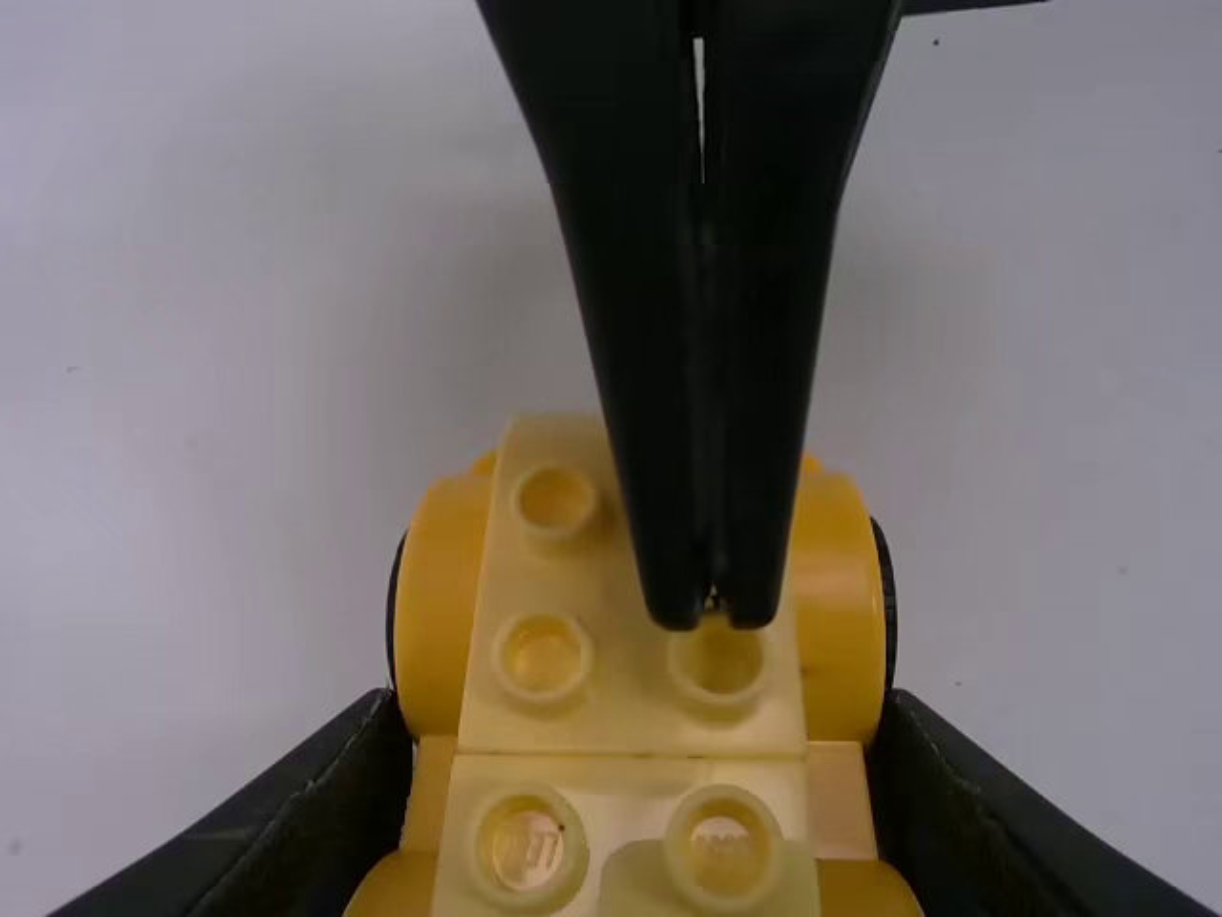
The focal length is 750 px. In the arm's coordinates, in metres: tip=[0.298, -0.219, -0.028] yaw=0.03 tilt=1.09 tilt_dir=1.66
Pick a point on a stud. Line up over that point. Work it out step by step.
Stud: at (724, 660)
Going straight down, the gripper lands at: (631, 736)
Offset right in the picture ≈ 0.012 m
Offset up in the picture ≈ -0.002 m
Picture right, in the arm's axes = (cos(yaw), sin(yaw)) = (cos(0.03), sin(0.03)) = (1.000, 0.030)
Picture up, in the arm's axes = (-sin(yaw), cos(yaw)) = (-0.030, 1.000)
Move = offset right × picture right + offset up × picture up = 0.012 × (1.000, 0.030) + (-0.002) × (-0.030, 1.000) = (0.012, -0.002) m
New position = tip + move = (0.298, -0.219) + (0.012, -0.002) = (0.310, -0.221) m
Distance to move = √(0.012² + (-0.002)²) = 0.012 m
Lined up before moving (within 0.02 m)? 0.012 < 0.02, so yes
